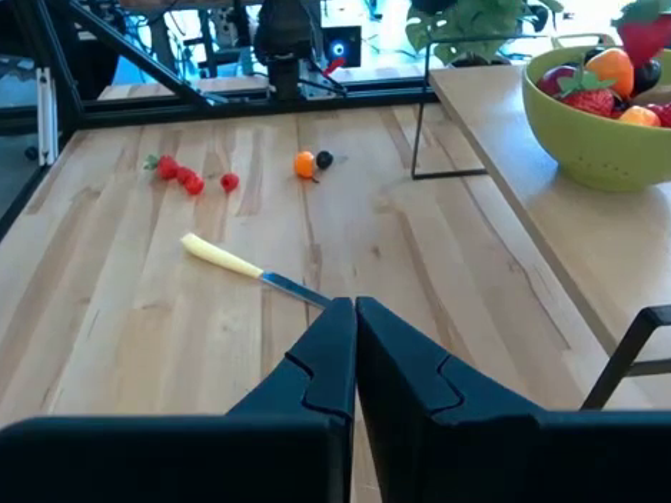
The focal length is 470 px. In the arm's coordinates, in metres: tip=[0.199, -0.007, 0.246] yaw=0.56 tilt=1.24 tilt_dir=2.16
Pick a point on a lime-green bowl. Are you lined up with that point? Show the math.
Lime-green bowl: at (614, 155)
Where the gripper would land, going straight down: below the image
Offset right in the image ≈ 0.172 m
Offset up in the image ≈ 0.190 m
Image right, in the arm's axes = (cos(yaw), sin(yaw)) = (cos(0.56), sin(0.56)) = (0.847, 0.531)
Image up, in the arm's axes = (-sin(yaw), cos(yaw)) = (-0.531, 0.847)
Move = offset right × image right + offset up × image up = 0.172 × (0.847, 0.531) + 0.190 × (-0.531, 0.847) = (0.045, 0.252) m
Goal = tip + move = (0.199, -0.007) + (0.045, 0.252) = (0.244, 0.245) m
Distance to move = √(0.045² + 0.252²) = 0.256 m
Lined up (within 0.02 m)? 0.256 ≥ 0.02, so no
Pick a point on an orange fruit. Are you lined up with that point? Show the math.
Orange fruit: at (611, 65)
Where the gripper would land, going straight down: below the image
Offset right in the image ≈ 0.184 m
Offset up in the image ≈ 0.242 m
Image right, in the arm's axes = (cos(yaw), sin(yaw)) = (cos(0.56), sin(0.56)) = (0.847, 0.531)
Image up, in the arm's axes = (-sin(yaw), cos(yaw)) = (-0.531, 0.847)
Move = offset right × image right + offset up × image up = 0.184 × (0.847, 0.531) + 0.242 × (-0.531, 0.847) = (0.027, 0.303) m
Goal = tip + move = (0.199, -0.007) + (0.027, 0.303) = (0.226, 0.296) m
Distance to move = √(0.027² + 0.303²) = 0.304 m
Lined up (within 0.02 m)? 0.304 ≥ 0.02, so no
